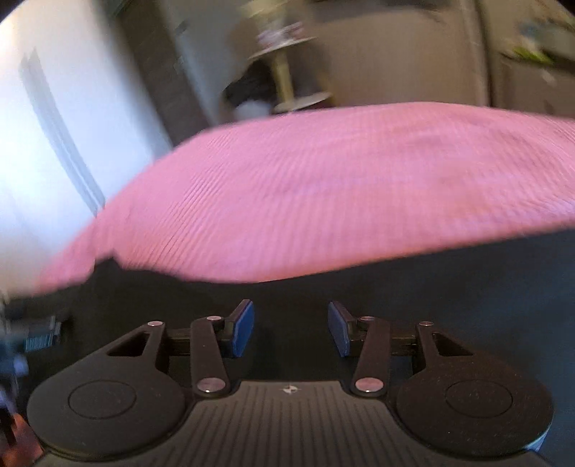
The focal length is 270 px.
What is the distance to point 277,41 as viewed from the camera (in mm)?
1315

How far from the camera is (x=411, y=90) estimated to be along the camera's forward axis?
143.0 centimetres

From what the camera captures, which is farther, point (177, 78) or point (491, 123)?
point (177, 78)

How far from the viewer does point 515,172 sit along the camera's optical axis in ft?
0.741

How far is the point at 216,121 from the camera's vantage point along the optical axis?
2.578 m

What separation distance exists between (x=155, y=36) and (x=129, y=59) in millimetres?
477

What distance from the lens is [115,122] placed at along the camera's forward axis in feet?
3.911

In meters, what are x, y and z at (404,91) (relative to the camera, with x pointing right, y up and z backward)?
(0.743, 1.021, -1.460)

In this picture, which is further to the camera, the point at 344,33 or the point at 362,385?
the point at 344,33

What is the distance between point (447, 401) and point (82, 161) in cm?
164.5

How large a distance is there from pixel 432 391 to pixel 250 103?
2065 mm

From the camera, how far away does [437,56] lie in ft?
3.842

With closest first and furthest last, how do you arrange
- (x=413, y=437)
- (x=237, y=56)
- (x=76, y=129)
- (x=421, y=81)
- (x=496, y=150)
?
(x=413, y=437), (x=496, y=150), (x=76, y=129), (x=421, y=81), (x=237, y=56)

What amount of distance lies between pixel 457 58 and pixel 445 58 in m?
0.080

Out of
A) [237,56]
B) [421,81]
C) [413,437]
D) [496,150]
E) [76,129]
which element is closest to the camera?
[413,437]

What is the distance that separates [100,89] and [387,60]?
1.790 metres

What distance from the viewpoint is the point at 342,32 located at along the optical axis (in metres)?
1.363

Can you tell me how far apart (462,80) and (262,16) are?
1.325 metres

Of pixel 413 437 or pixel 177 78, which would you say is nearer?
pixel 413 437

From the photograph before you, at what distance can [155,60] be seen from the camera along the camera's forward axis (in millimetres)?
2208

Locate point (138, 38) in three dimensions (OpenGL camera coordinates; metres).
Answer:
(-1.791, 2.417, -2.032)

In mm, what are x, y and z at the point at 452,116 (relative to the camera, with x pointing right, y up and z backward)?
(274, 221, -361)

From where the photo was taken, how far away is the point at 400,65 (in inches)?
53.07
